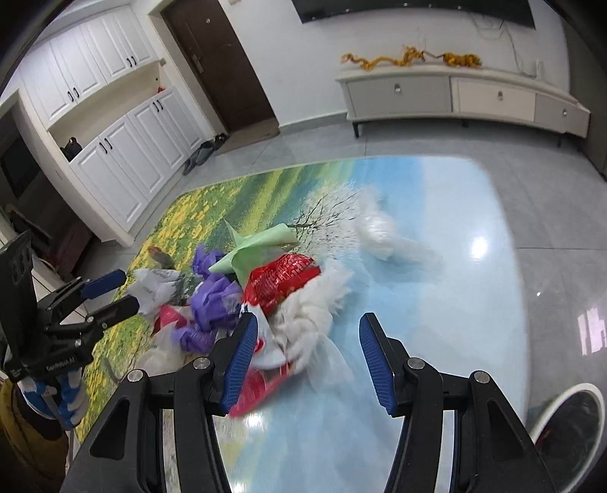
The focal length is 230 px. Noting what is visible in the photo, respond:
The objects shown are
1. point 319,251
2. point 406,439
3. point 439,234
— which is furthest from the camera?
point 319,251

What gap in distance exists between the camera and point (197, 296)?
165 millimetres

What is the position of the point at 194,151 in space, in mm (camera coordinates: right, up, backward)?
(-1266, 1201, -2211)

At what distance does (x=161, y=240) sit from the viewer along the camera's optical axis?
0.37 m

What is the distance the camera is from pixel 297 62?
3.849 feet

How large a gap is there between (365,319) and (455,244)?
0.414 ft

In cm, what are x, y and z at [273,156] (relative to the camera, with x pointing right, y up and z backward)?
(-24.1, 70.8, -151.7)

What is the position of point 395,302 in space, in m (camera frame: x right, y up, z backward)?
(0.067, -0.034, -0.167)

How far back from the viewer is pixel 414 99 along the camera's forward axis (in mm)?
971

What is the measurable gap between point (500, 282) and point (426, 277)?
0.07m

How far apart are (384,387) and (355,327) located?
0.10 metres

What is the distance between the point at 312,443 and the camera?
0.403 feet

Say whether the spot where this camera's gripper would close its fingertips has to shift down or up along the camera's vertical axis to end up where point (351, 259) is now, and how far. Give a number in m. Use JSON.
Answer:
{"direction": "up", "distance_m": 0.035}

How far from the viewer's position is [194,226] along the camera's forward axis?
34.4 cm

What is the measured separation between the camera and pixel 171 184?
78.18 inches

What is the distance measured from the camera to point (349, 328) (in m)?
0.17

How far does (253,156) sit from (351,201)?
165.1cm

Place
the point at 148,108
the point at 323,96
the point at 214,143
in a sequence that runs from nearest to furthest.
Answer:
the point at 323,96 < the point at 148,108 < the point at 214,143

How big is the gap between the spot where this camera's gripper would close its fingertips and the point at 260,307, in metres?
0.04

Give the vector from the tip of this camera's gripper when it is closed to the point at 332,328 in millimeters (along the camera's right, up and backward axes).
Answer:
(18, -17, -44)

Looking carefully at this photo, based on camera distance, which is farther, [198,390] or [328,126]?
[328,126]

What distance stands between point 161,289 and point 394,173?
0.29m

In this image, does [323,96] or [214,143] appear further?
[214,143]

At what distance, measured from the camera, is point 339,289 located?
0.18 m

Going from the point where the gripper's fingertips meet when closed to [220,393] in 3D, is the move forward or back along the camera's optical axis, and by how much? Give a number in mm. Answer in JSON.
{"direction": "back", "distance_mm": 64}

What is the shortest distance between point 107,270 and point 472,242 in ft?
8.12
